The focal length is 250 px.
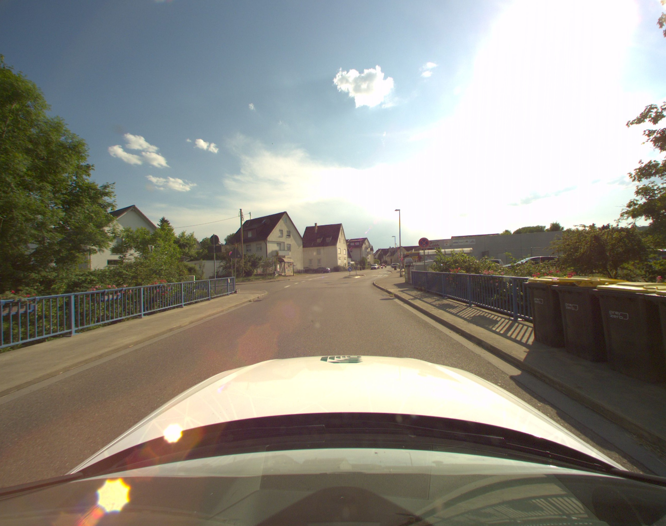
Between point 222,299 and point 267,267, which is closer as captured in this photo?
point 222,299

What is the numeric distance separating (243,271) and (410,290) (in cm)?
2598

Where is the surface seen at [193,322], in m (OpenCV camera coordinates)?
(-4.37, 1.82, 7.54)

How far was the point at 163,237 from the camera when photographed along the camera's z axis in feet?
90.2

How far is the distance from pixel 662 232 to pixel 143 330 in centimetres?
1565

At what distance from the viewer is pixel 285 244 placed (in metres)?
48.3

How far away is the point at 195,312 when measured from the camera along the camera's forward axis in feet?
28.2

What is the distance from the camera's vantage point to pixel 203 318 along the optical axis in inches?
318

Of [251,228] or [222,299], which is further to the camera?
[251,228]

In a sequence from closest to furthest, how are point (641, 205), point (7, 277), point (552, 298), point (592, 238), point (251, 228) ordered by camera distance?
point (552, 298) → point (641, 205) → point (592, 238) → point (7, 277) → point (251, 228)

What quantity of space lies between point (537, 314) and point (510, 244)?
3568 cm

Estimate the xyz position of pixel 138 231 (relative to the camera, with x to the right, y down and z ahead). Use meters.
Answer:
(-21.46, -3.16, 26.87)

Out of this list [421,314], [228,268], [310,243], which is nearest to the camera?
[421,314]

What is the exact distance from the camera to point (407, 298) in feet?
32.3

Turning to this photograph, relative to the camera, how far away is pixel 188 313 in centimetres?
857

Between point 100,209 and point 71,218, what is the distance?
8.61 feet

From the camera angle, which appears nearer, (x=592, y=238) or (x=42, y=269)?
(x=592, y=238)

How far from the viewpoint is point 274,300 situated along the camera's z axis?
11.5m

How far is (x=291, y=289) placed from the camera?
16.8 metres

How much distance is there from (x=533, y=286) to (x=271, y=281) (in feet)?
82.0

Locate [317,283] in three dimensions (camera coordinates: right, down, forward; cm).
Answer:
(-182, 196, 2207)

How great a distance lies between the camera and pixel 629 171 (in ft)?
29.7

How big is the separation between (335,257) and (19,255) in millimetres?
52954
